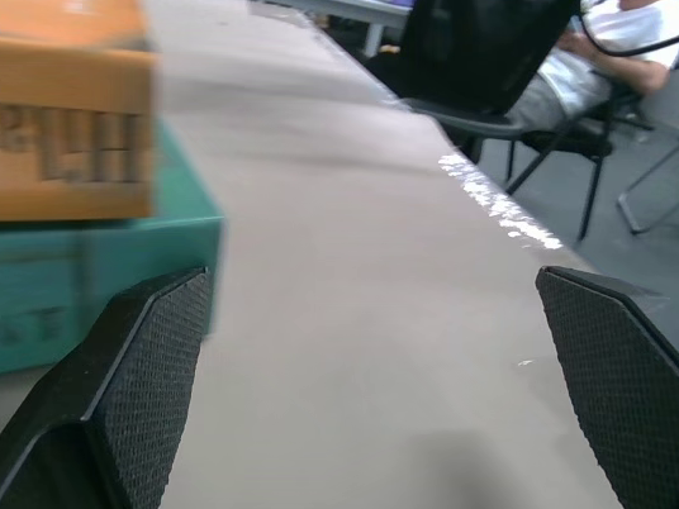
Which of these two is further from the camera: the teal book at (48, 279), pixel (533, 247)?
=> Pixel (533, 247).
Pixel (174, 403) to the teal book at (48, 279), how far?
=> Approximately 1.4 inches.
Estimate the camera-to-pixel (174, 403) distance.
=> Approximately 3.1 inches.
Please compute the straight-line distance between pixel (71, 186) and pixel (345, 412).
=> Approximately 2.8 inches.
